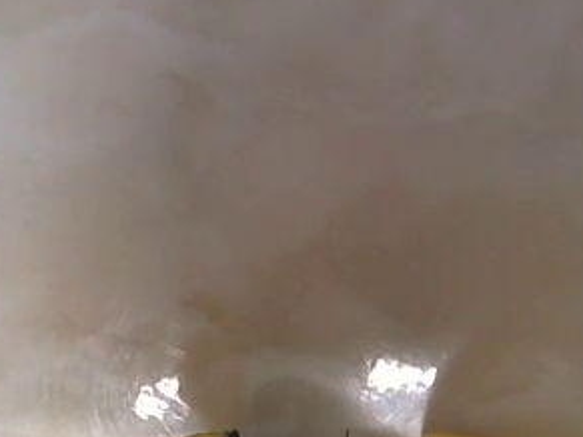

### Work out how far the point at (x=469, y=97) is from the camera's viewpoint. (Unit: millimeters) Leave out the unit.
75

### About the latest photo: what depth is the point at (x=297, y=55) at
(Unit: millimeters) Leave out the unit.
77

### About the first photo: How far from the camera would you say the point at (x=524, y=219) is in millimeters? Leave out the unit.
79

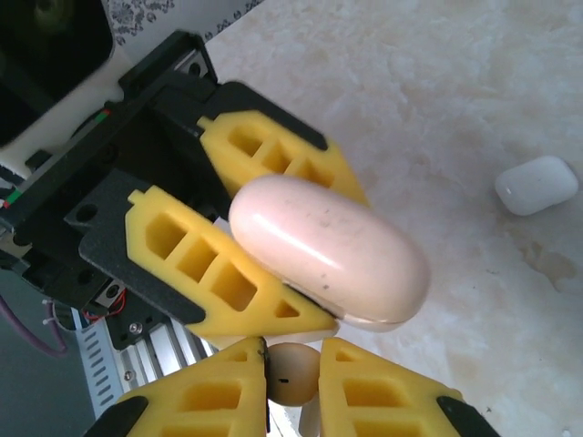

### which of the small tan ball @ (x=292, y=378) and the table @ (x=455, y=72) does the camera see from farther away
table

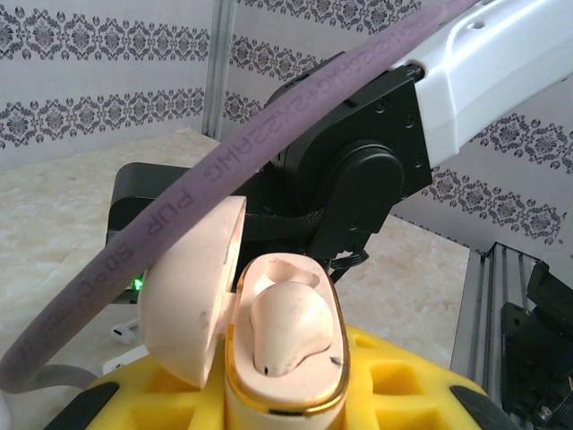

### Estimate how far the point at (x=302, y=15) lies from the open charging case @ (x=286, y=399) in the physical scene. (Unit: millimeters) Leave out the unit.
824

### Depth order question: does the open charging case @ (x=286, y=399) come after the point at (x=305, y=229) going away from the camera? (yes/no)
no

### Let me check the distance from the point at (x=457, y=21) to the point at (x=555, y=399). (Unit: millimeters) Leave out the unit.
420

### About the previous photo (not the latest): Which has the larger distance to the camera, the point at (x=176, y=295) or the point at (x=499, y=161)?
point at (x=499, y=161)

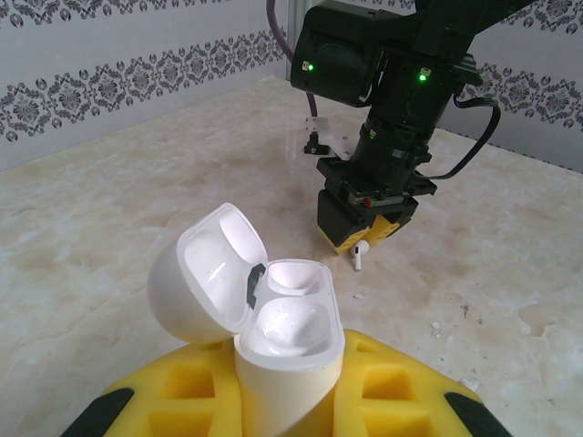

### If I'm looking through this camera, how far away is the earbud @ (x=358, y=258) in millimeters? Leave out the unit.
374

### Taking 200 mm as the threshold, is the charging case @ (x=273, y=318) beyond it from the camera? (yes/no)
no

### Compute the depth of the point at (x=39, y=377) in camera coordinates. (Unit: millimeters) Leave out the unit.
273

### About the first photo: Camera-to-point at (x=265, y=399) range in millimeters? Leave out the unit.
95

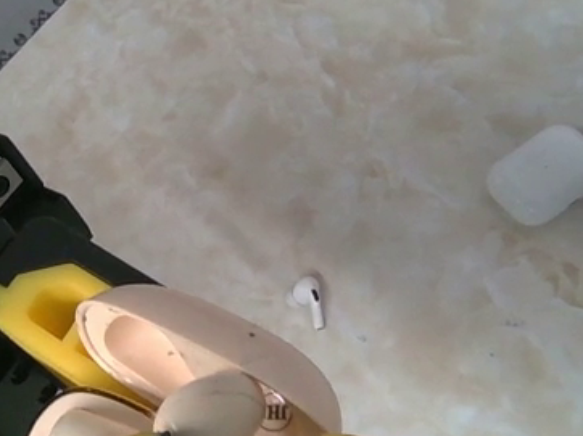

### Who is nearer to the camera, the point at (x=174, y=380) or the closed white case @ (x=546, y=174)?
point at (x=174, y=380)

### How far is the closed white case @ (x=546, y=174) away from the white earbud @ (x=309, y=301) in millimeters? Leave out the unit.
154

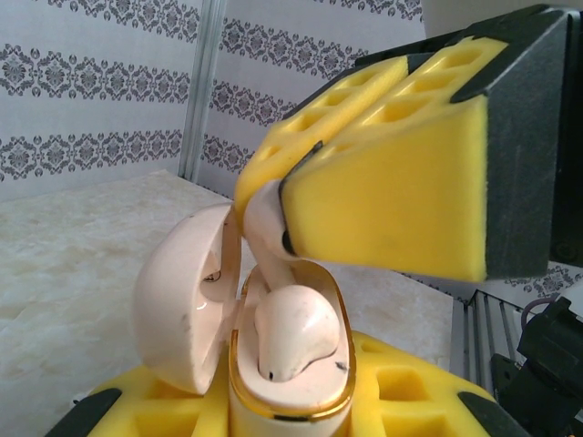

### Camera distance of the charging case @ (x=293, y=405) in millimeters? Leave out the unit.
61

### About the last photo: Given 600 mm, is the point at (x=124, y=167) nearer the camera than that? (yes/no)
no

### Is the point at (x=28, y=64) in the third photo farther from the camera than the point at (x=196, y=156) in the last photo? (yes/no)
no

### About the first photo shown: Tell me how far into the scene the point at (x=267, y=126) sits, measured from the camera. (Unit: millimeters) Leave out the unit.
80

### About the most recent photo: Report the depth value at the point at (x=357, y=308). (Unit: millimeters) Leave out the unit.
551

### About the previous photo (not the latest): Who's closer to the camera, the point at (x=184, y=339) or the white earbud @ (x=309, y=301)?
point at (x=184, y=339)

